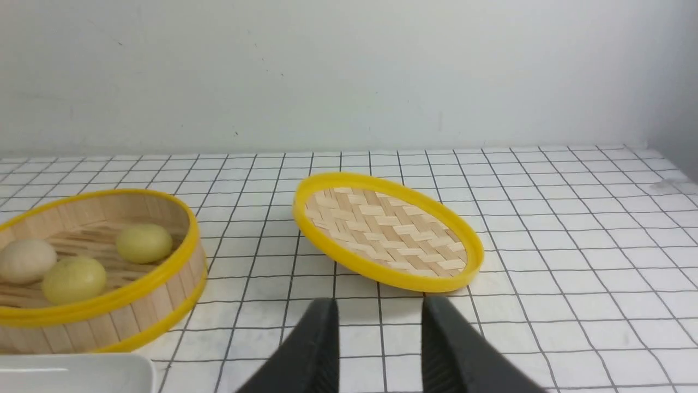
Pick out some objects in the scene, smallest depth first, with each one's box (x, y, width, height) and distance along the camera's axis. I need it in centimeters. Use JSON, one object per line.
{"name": "round wooden basket", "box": [0, 189, 207, 165], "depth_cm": 45.3}
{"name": "potato", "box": [41, 256, 65, 49], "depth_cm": 45.9}
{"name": "potato", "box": [116, 223, 57, 41], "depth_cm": 51.9}
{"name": "yellow rimmed woven lid", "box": [293, 172, 191, 121], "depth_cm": 58.0}

